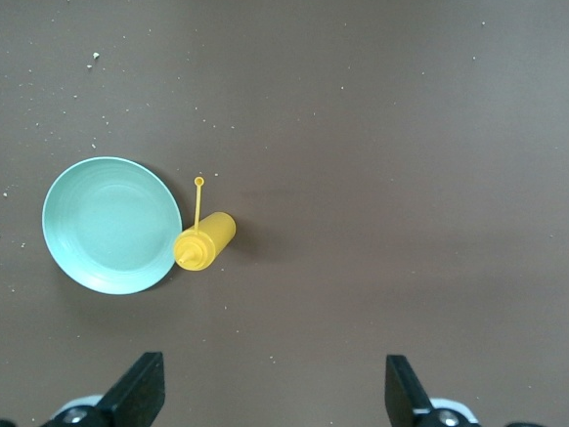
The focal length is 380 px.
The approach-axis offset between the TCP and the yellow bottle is 249 mm.
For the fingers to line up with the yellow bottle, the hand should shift 99 mm to the left.
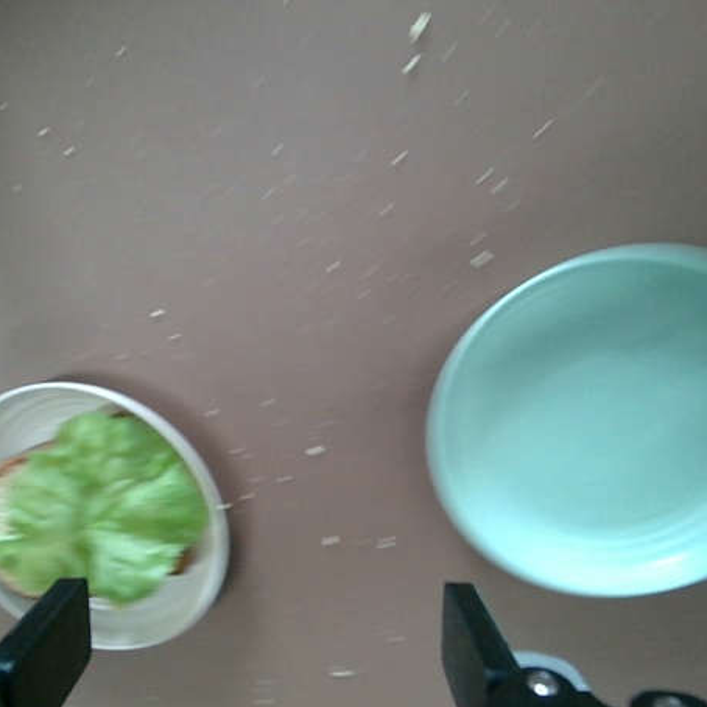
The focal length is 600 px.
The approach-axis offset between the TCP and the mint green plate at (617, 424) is 179 mm.
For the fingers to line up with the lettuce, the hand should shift 124 mm to the left.
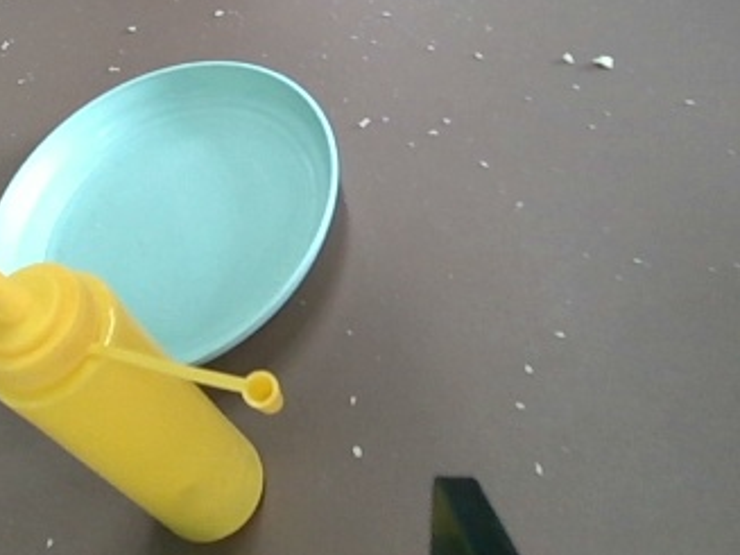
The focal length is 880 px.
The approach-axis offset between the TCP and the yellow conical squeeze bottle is 122 mm.
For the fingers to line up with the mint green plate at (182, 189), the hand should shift 19 mm to the left.
